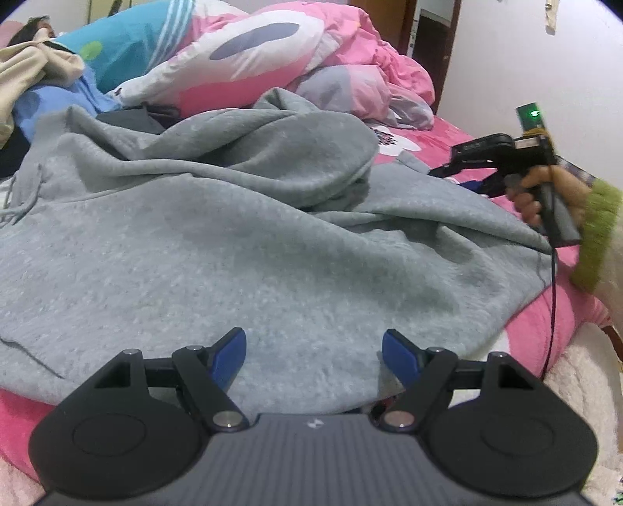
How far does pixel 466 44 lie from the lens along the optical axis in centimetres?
131.9

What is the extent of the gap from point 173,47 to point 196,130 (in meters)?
0.53

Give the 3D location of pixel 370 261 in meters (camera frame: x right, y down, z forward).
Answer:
(0.040, -0.005, 0.202)

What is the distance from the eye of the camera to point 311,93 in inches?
22.26

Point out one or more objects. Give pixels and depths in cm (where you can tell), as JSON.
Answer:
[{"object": "blue pillow", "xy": [127, 46]}, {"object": "grey hoodie", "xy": [241, 249], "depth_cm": 20.6}]

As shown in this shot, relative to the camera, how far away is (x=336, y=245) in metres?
0.20

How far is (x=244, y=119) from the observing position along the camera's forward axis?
0.24m

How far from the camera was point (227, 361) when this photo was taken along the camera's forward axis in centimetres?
11.5

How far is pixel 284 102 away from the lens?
322 mm

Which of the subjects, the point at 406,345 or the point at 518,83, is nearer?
the point at 406,345

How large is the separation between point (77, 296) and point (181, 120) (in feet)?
1.55

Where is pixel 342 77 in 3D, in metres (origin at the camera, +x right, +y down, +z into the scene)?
(0.068, -0.436, 0.561)

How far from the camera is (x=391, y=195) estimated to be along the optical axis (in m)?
0.28

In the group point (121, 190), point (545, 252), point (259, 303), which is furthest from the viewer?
point (545, 252)

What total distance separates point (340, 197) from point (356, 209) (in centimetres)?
1.9

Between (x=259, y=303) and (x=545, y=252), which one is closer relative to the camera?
(x=259, y=303)

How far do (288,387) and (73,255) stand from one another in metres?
0.20

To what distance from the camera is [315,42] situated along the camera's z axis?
52.7 centimetres
